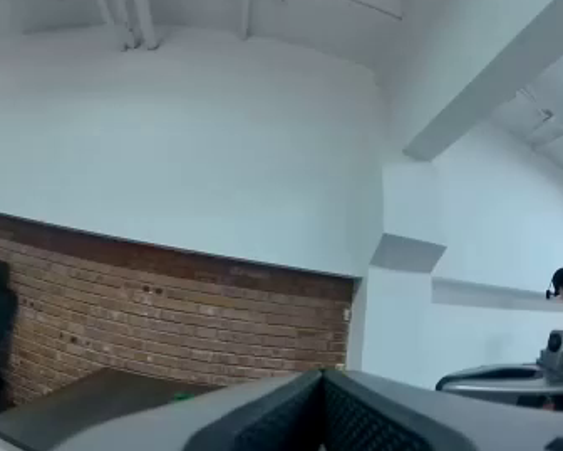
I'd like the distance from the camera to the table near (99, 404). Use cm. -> 69.7 centimeters
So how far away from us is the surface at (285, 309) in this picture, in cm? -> 133.9 centimeters
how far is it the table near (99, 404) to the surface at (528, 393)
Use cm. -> 115.1 centimeters
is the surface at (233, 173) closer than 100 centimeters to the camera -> no
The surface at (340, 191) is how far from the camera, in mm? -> 1445 millimeters
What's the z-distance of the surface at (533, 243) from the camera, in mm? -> 1551 millimeters
